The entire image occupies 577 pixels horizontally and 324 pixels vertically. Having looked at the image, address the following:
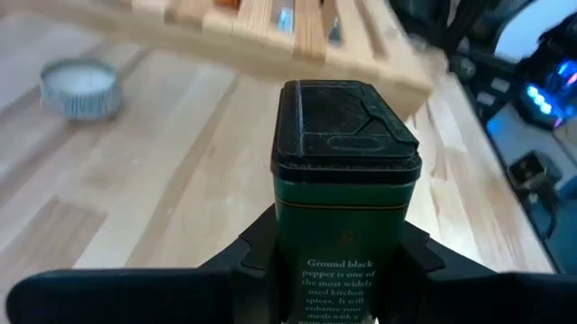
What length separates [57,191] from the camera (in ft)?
0.76

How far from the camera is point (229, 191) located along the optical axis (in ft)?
0.92

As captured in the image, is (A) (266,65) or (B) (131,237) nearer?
(A) (266,65)

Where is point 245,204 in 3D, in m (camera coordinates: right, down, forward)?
(-0.043, 0.037, 0.276)

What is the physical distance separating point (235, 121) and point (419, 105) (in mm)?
237

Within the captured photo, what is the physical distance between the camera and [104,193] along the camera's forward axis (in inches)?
9.54

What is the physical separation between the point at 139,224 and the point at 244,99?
0.677ft

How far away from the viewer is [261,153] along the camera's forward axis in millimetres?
325

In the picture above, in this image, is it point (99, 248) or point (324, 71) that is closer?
point (324, 71)

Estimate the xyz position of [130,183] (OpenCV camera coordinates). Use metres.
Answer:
(-0.142, 0.015, 0.256)

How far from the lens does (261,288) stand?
0.177ft

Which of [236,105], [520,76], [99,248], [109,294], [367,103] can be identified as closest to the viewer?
[109,294]

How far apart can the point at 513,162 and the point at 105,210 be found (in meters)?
0.52

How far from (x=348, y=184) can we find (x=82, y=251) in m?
0.23

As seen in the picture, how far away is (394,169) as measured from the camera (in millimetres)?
60

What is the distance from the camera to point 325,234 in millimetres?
67

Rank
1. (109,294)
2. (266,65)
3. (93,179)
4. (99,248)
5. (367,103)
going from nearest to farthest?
(109,294) → (367,103) → (266,65) → (99,248) → (93,179)

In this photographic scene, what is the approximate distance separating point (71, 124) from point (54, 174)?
0.06 meters

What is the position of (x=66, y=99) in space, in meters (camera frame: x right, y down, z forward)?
(-0.200, -0.059, 0.258)

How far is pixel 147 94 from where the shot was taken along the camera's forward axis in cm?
33.2

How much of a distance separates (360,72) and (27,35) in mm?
408

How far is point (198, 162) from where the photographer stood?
0.960ft

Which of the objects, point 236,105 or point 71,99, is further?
point 236,105
